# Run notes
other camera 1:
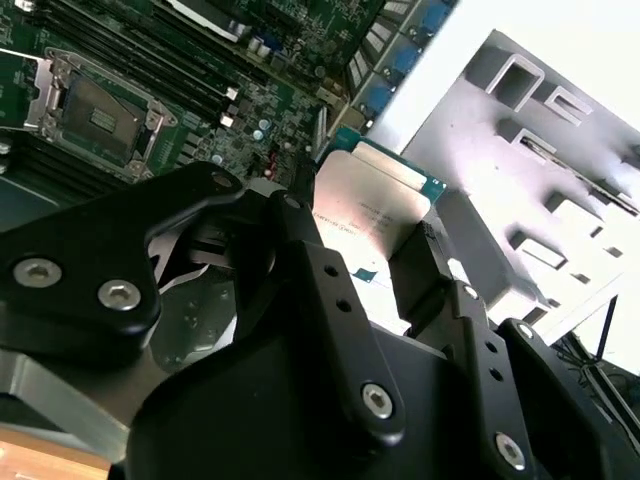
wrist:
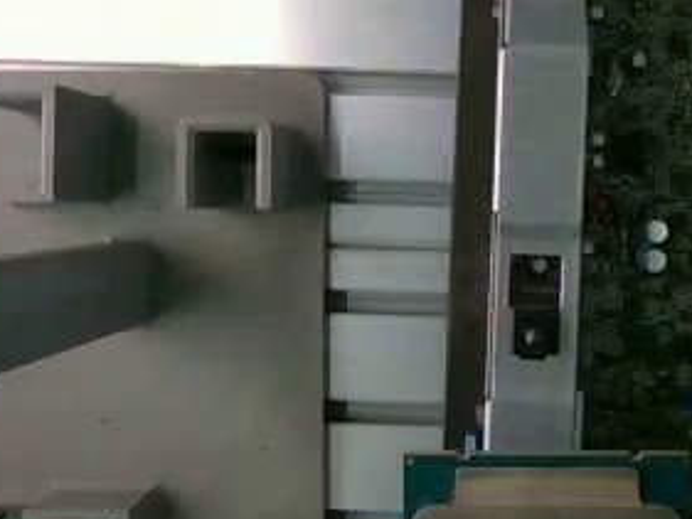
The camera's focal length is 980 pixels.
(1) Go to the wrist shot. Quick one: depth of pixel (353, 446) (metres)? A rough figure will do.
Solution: 0.36m
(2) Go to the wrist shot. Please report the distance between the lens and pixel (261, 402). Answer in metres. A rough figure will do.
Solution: 0.36m
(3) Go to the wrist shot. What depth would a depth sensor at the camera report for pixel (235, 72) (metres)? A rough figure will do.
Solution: 0.36m
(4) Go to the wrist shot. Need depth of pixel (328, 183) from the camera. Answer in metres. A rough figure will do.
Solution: 0.36m
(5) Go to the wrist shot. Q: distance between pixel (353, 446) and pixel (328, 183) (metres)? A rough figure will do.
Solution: 0.10m
